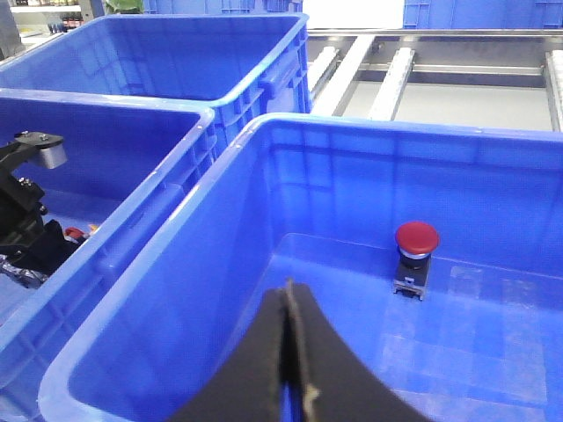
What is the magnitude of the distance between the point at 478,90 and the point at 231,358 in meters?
0.885

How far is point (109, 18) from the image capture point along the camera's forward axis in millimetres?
766

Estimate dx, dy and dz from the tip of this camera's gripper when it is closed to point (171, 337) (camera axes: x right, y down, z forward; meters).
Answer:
(-0.084, 0.067, 0.199)

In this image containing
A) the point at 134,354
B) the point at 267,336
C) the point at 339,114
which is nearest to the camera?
the point at 267,336

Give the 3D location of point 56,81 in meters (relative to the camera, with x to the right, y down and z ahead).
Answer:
(-0.366, -0.194, 0.697)

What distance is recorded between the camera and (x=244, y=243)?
1.368 ft

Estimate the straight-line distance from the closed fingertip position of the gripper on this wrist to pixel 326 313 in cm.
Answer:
31.2

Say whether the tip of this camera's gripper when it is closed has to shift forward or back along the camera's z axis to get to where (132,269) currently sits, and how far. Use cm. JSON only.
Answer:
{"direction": "forward", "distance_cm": 17.4}

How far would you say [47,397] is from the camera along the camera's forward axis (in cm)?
21.7

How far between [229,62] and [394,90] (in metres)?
0.300

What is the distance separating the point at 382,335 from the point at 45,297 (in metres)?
0.274

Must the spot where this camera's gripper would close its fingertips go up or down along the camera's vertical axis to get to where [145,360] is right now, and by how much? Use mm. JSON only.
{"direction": "down", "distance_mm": 74}

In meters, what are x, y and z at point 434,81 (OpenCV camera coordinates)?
(0.305, -0.247, 0.888)

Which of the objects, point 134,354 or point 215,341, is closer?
point 134,354

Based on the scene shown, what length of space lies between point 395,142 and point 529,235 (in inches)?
5.80

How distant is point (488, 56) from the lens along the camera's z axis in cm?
84.2

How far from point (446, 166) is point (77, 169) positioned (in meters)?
0.464

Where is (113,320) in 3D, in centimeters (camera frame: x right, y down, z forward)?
(-10.3, 7.1, 26.2)

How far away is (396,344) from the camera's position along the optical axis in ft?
1.258

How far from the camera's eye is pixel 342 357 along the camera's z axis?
0.262ft

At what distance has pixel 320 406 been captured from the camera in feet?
0.212

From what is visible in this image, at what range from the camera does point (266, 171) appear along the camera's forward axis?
43.7cm

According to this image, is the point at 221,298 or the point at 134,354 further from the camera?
the point at 221,298

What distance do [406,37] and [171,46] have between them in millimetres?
465

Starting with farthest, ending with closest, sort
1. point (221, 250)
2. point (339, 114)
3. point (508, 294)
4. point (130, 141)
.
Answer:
point (339, 114)
point (130, 141)
point (508, 294)
point (221, 250)

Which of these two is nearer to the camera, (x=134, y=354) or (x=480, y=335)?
(x=134, y=354)

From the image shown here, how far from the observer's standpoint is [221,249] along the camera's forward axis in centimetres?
37.4
